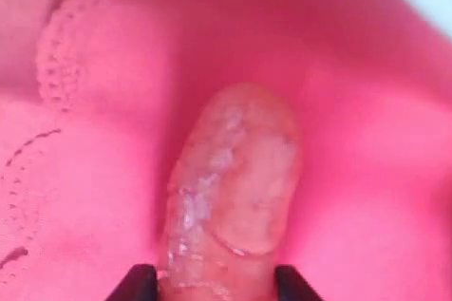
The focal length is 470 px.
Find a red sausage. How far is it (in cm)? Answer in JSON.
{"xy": [235, 176], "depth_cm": 9.9}
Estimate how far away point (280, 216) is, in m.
0.10
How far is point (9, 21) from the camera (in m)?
0.12
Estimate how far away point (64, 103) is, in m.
0.12
